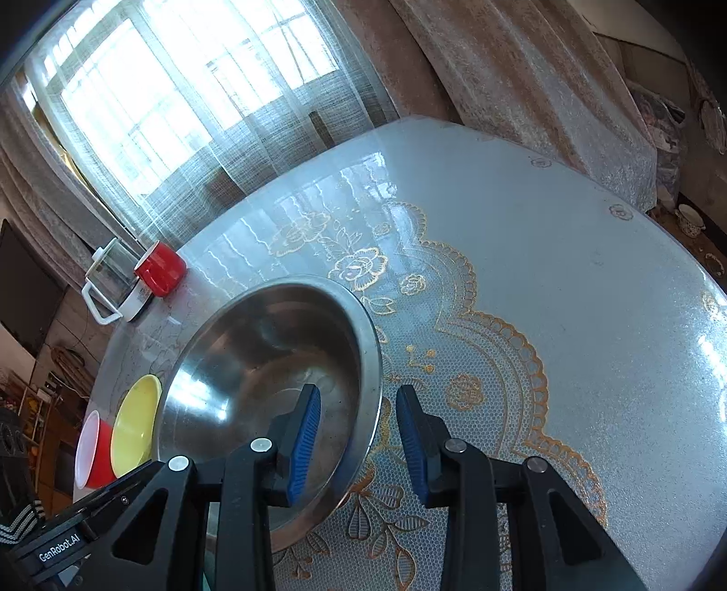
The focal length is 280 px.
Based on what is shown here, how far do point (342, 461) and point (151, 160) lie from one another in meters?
1.084

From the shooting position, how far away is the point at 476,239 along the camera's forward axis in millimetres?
208

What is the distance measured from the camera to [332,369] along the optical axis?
18.5 centimetres

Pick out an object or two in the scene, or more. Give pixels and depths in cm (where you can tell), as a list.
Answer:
- yellow bowl (133, 418): 22.4 cm
- lace-patterned cloth (522, 345)

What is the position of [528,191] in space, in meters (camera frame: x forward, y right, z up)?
(0.218, 0.170, 0.124)

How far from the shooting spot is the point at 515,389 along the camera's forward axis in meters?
0.131

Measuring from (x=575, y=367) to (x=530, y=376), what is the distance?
0.029m

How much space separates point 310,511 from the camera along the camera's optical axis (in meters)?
0.087

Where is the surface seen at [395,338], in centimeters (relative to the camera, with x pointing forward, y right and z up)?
(18.6, 2.6, -1.4)

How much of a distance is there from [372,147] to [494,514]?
550 millimetres

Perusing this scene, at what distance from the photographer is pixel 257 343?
0.657ft

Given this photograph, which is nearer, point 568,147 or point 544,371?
point 544,371

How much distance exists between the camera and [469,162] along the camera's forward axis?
0.953 ft

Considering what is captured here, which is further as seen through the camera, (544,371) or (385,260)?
(385,260)

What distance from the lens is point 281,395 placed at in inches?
7.56

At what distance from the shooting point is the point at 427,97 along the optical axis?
57.8 cm

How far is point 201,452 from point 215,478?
0.405 ft

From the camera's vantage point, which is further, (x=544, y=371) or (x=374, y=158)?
(x=374, y=158)
